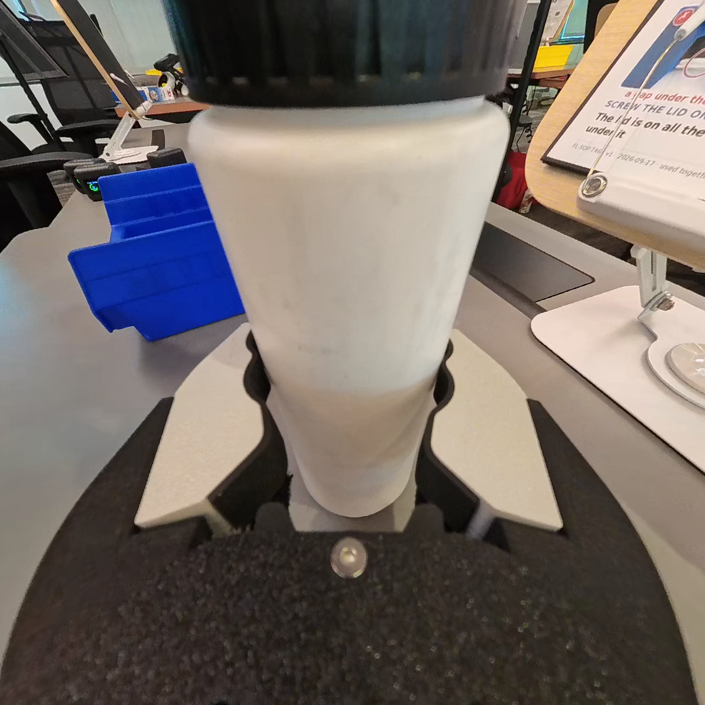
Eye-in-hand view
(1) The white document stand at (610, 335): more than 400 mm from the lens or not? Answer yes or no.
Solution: No.
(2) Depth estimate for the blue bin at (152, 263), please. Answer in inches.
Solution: 9.4 in.
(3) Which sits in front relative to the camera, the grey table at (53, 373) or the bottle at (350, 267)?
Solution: The bottle.
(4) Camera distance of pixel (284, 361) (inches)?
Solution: 3.4 in.
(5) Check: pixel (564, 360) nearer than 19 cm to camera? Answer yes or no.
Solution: No.
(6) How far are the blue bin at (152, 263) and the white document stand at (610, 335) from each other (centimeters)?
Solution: 40.0 cm.
